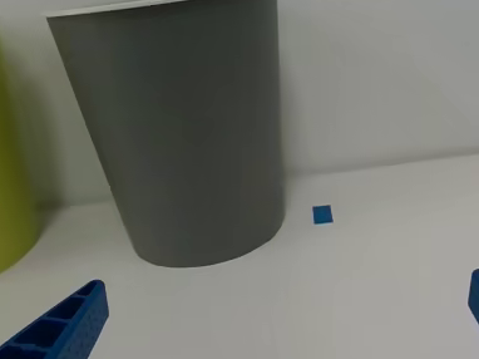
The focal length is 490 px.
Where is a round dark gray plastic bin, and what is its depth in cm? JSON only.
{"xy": [184, 122], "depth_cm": 37.8}
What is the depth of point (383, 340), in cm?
32.6
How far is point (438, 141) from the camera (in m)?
0.598
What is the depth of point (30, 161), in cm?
57.7
